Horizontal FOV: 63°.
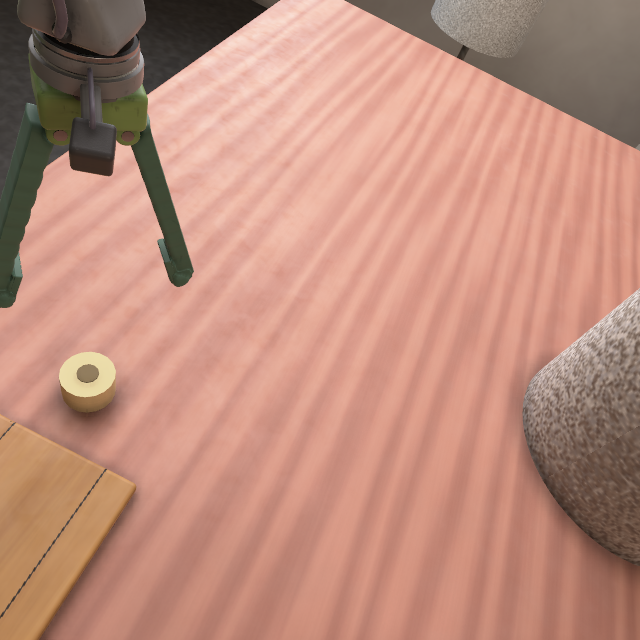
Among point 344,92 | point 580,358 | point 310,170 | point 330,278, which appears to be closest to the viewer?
point 580,358

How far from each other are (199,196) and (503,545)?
2.665 feet

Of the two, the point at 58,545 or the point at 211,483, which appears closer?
the point at 58,545

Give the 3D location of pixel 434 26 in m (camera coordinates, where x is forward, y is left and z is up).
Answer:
(2.994, -0.653, 1.674)

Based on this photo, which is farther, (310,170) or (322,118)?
(322,118)

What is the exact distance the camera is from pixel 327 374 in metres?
0.875

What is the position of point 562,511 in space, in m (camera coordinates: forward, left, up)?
(0.854, -0.395, -0.312)

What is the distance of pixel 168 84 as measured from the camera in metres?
1.219

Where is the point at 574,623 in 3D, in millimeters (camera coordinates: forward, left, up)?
(750, -363, -433)

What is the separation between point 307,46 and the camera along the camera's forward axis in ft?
5.023

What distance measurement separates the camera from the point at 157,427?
737 millimetres

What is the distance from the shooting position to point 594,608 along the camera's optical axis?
2.534ft

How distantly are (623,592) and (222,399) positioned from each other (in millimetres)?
678

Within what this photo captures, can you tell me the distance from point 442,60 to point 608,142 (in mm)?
623

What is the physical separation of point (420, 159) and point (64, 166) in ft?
2.740

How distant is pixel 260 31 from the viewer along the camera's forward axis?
1.500 metres

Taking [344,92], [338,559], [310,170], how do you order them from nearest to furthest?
[338,559]
[310,170]
[344,92]

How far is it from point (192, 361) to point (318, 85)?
944 millimetres

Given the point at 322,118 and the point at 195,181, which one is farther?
the point at 322,118

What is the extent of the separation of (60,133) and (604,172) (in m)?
1.680

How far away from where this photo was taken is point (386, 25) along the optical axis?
178.9 cm

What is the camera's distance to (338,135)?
51.39 inches

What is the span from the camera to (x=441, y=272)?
1115mm
